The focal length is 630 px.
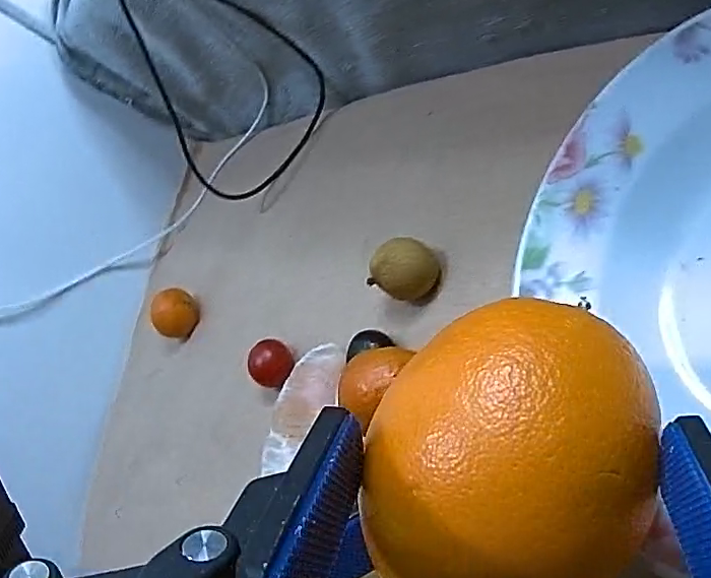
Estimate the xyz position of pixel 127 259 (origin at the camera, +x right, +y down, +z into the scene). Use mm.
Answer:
(-209, -25, 544)

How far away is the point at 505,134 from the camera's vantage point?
268mm

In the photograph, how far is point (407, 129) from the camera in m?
0.330

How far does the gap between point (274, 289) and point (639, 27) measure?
0.248 meters

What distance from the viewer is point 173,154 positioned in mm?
561

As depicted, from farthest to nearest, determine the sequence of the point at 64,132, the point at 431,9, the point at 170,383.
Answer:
the point at 64,132 → the point at 170,383 → the point at 431,9

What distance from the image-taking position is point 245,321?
390mm

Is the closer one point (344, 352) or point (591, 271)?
point (591, 271)

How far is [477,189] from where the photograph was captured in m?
0.269

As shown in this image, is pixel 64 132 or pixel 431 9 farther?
pixel 64 132

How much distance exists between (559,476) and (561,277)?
0.337ft

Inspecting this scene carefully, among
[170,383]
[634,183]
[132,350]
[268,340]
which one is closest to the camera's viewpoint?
[634,183]

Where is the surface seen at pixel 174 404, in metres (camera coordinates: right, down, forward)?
(-0.133, 0.082, 0.433)

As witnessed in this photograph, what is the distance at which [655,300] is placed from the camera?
177 millimetres

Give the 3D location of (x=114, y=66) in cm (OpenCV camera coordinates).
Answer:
(-20.1, -17.0, 45.3)

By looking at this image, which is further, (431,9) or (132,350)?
(132,350)

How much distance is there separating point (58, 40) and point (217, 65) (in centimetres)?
16.3

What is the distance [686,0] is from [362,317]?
20.1cm

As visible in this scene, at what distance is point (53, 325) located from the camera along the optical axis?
1.653 feet

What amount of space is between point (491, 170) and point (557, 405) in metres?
0.183

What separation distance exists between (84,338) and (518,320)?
0.492 m

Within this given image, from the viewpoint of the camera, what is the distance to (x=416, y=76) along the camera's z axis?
337 mm

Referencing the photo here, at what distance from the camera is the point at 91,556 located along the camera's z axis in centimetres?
48.2
